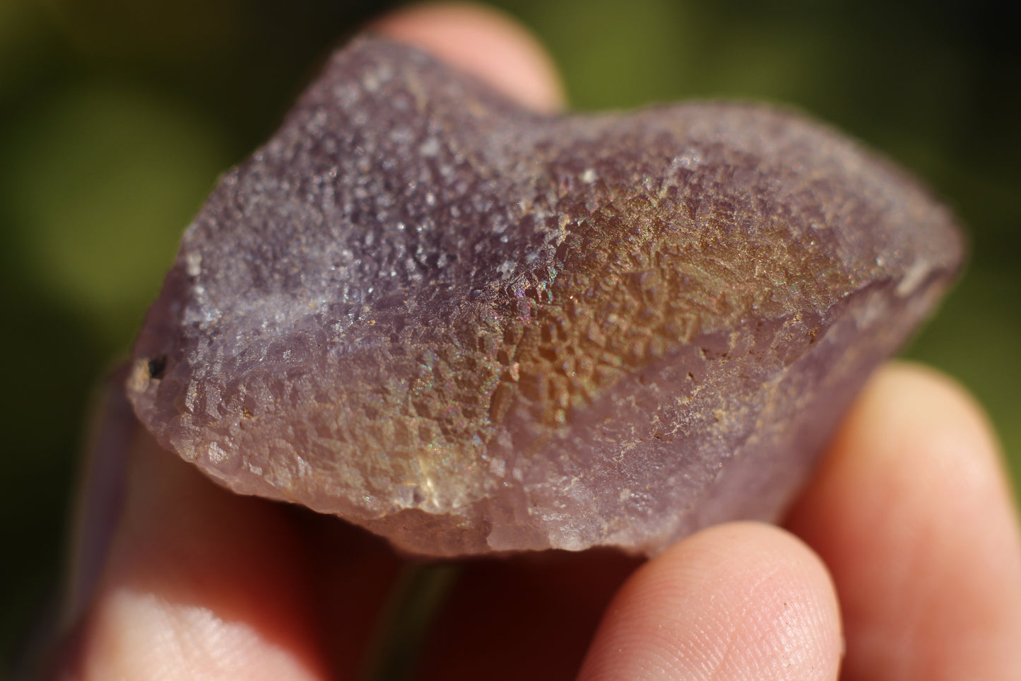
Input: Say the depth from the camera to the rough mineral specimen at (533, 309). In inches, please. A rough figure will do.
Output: Roughly 3 inches.
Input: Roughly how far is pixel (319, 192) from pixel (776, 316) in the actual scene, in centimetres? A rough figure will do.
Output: Around 3 centimetres.
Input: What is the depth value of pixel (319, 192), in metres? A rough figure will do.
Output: Around 0.09 metres.
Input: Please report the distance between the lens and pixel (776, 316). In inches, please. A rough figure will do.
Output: Roughly 3 inches.
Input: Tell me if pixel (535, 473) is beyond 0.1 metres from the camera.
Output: No
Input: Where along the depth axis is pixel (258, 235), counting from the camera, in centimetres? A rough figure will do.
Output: It's 9 centimetres away.
